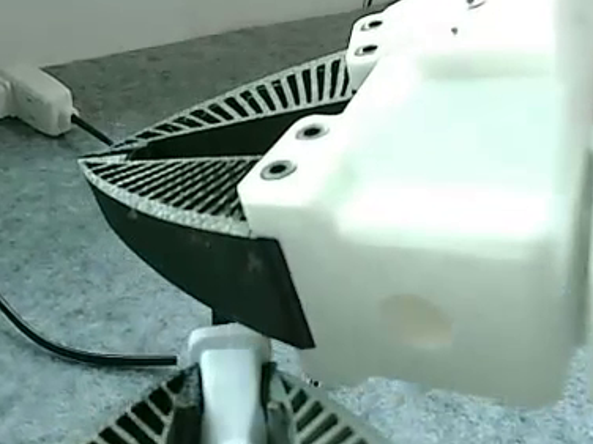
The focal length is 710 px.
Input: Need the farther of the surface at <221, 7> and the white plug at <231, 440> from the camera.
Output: The farther one is the surface at <221, 7>.
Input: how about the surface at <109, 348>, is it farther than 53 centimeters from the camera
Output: no
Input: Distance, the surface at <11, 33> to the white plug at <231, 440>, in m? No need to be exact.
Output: Looks like 0.41 meters.
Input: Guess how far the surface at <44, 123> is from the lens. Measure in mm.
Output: It's roughly 494 millimeters from the lens.
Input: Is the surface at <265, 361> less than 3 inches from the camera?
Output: no
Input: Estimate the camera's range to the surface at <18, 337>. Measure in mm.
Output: That's 325 millimeters.
